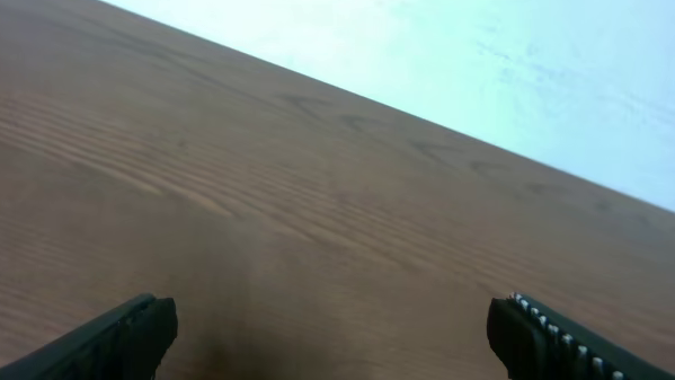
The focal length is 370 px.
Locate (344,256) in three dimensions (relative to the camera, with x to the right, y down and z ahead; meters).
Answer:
(0.006, 0.059, 0.328)

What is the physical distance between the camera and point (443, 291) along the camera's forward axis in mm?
337

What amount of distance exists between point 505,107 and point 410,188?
27.9cm

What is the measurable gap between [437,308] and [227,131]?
0.285m

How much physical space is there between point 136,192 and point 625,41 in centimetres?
66.8

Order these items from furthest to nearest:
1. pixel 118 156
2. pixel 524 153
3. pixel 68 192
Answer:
pixel 524 153, pixel 118 156, pixel 68 192

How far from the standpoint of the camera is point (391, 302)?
0.308 meters

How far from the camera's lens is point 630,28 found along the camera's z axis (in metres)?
0.519

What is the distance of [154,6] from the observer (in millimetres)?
550

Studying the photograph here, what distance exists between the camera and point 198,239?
28.9cm

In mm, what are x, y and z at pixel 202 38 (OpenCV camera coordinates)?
(-212, -237, 568)

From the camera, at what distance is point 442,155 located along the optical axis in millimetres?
547

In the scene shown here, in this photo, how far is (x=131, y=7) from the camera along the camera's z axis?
55.3cm

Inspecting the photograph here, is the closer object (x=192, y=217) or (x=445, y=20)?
(x=192, y=217)

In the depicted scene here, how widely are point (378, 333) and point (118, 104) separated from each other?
0.343 metres

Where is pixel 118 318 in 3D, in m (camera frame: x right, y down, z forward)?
(-0.048, 0.028, 0.080)

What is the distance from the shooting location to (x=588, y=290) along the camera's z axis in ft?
1.363

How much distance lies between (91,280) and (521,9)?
1.956 feet

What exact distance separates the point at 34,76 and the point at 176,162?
18.4 cm

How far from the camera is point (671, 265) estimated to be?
0.530 meters

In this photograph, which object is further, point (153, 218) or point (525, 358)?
point (153, 218)

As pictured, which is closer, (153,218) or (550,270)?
(153,218)

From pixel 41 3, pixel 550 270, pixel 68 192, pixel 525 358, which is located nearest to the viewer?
pixel 525 358
